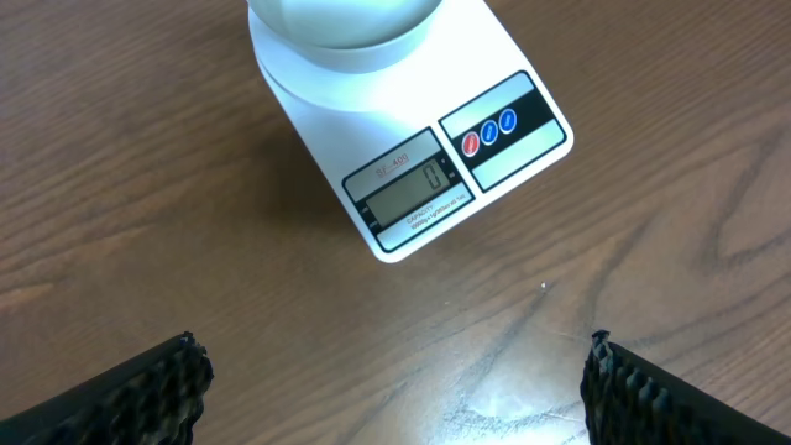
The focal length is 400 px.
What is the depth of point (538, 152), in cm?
25.8
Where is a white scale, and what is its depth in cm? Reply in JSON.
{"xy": [429, 131], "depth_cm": 25.6}
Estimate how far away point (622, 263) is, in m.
0.262
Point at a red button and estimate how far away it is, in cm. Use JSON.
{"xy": [471, 144], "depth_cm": 25.7}
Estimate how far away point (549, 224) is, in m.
0.267
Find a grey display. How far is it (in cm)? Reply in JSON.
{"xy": [424, 181], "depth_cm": 25.5}
